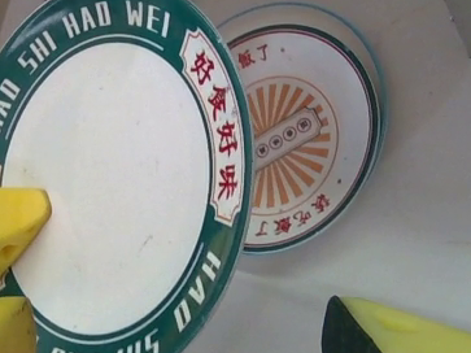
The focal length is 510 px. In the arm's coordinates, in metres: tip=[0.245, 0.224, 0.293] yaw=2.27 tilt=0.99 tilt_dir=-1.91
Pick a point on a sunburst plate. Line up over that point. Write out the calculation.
Sunburst plate: pixel (312, 136)
Going straight down, the gripper lands at: (462, 322)
Offset right in the image ≈ -0.080 m
Offset up in the image ≈ 0.133 m
Image right, in the arm's axes = (cos(yaw), sin(yaw)) = (cos(2.27), sin(2.27)) = (-0.644, 0.765)
Image up, in the arm's axes = (-sin(yaw), cos(yaw)) = (-0.765, -0.644)
Move = offset right × image right + offset up × image up = -0.080 × (-0.644, 0.765) + 0.133 × (-0.765, -0.644) = (-0.050, -0.147) m
Target = tip + move = (0.245, 0.224) + (-0.050, -0.147) = (0.195, 0.077) m
Distance to move = √((-0.050)² + (-0.147)²) = 0.155 m
Lined up to begin with (within 0.02 m)? 0.155 ≥ 0.02, so no
